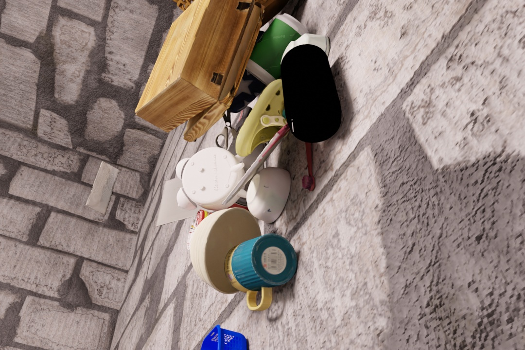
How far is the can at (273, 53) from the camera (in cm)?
97.2
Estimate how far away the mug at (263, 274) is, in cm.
70.7
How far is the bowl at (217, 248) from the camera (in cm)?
79.8
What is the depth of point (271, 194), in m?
0.811
